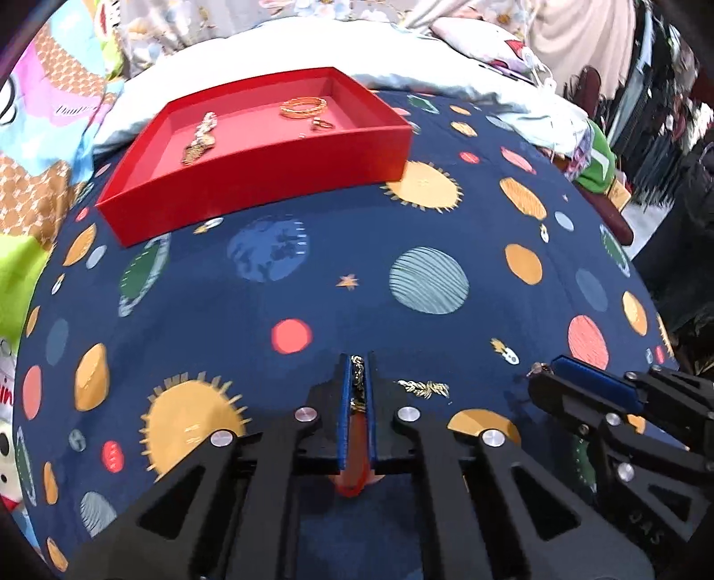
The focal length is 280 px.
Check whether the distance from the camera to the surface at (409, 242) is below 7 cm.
No.
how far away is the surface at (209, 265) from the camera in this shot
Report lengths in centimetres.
Close to 15.9 cm.
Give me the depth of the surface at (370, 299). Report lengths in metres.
I'd estimate 0.155 m.
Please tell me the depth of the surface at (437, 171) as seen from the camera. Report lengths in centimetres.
About 22.8 cm.
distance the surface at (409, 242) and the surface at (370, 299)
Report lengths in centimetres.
approx 5.2 cm
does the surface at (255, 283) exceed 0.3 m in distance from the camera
No.
